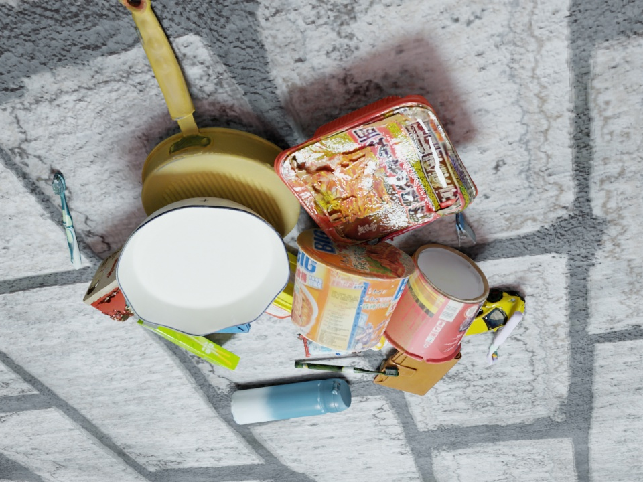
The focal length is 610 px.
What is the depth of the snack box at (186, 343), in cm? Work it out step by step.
Edge pixels: (140, 319), (236, 367)
True size parallel to the image plane ≈ 17.4 cm
Apparent size = √((236 - 140)² + (367 - 319)²) = 107 px
Depth = focal length · true size / apparent size = 610 · 17.4 / 107 = 99.2 cm
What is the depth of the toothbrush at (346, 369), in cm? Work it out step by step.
Edge pixels: (294, 364), (398, 372)
True size parallel to the image plane ≈ 17.8 cm
Apparent size = √((398 - 294)² + (372 - 364)²) = 104 px
Depth = focal length · true size / apparent size = 610 · 17.8 / 104 = 104.4 cm
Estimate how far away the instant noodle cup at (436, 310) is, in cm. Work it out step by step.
Edge pixels: (459, 251), (419, 359)
True size parallel to the image plane ≈ 15.5 cm
Apparent size = √((459 - 419)² + (359 - 251)²) = 115 px
Depth = focal length · true size / apparent size = 610 · 15.5 / 115 = 82.2 cm
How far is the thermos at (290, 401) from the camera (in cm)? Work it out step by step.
Edge pixels: (231, 408), (350, 392)
True size parallel to the image plane ≈ 22.2 cm
Apparent size = √((350 - 231)² + (408 - 392)²) = 120 px
Depth = focal length · true size / apparent size = 610 · 22.2 / 120 = 112.8 cm
